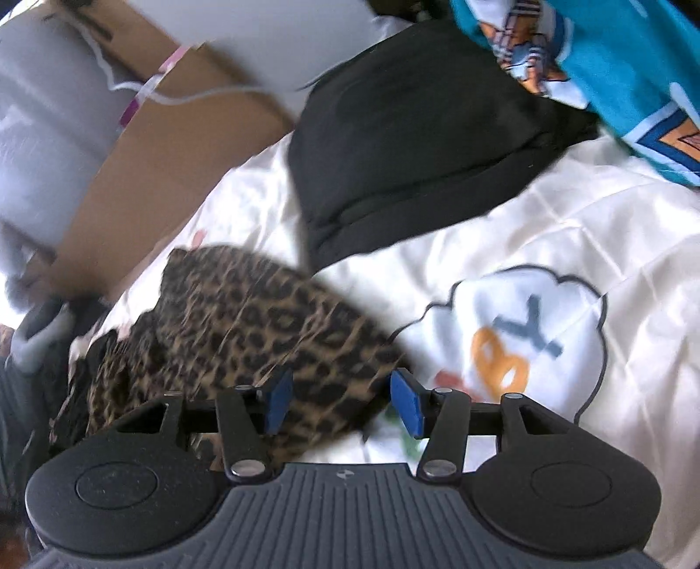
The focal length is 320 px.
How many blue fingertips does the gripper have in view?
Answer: There are two blue fingertips in view.
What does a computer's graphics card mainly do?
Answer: It mainly processes and produces the images shown on the screen.
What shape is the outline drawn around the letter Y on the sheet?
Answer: It is a scalloped, cloud-like shape with a dark outline.
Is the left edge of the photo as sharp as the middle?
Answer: No, the left edge looks blurrier and more smeared than the middle.
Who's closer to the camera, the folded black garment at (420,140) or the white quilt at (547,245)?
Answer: the white quilt
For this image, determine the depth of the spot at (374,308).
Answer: 24.4 centimeters
